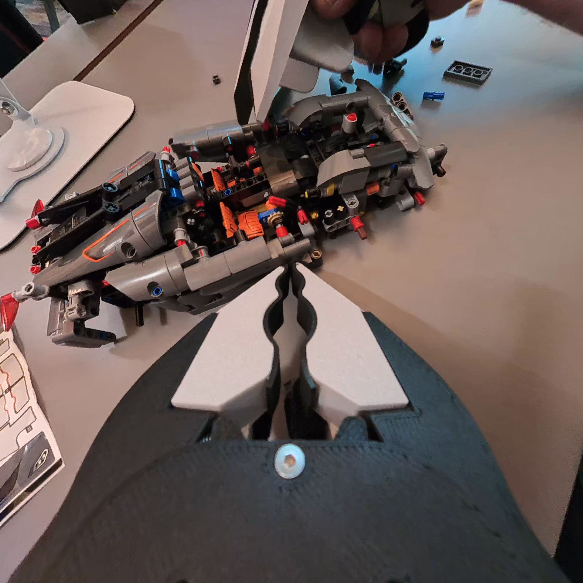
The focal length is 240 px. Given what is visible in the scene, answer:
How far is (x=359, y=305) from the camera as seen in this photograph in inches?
6.23

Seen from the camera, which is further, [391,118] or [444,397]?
[391,118]

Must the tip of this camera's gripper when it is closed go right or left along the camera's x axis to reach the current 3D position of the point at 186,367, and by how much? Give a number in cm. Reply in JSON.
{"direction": "left", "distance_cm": 3.2}

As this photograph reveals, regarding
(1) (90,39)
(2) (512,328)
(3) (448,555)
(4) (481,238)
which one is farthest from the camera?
(1) (90,39)

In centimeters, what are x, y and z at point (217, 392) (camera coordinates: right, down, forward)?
(-2.0, 2.7, 6.6)

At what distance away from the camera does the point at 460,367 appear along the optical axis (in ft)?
0.445

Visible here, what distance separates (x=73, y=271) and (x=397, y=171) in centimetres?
20.2

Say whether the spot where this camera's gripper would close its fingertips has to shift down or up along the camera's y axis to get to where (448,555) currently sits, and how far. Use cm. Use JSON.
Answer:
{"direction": "down", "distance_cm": 5.7}

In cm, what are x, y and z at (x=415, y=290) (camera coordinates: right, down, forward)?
(7.8, -0.1, 15.5)

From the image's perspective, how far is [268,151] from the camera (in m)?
0.160

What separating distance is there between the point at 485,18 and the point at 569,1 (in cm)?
11.2

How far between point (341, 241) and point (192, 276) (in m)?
0.103

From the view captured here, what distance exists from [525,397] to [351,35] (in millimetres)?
234

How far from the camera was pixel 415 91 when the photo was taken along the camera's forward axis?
21.0 centimetres

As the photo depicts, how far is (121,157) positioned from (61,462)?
0.893ft

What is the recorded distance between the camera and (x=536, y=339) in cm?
13.4

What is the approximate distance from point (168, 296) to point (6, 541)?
0.179 m

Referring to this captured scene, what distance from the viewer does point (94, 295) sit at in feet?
0.514

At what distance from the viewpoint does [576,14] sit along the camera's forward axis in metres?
0.147

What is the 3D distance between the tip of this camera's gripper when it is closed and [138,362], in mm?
129

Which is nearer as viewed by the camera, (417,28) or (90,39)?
(417,28)

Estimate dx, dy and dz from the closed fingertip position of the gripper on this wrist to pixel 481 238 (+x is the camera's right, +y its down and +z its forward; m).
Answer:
(0.122, -0.019, 0.006)

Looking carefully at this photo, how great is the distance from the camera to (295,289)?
0.126 metres

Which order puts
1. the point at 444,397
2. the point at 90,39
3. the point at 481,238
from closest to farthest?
the point at 444,397
the point at 481,238
the point at 90,39

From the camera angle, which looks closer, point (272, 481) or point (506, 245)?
point (272, 481)

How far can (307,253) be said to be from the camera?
0.157 metres

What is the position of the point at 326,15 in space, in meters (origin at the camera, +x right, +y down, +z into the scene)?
(0.020, -0.158, 0.140)
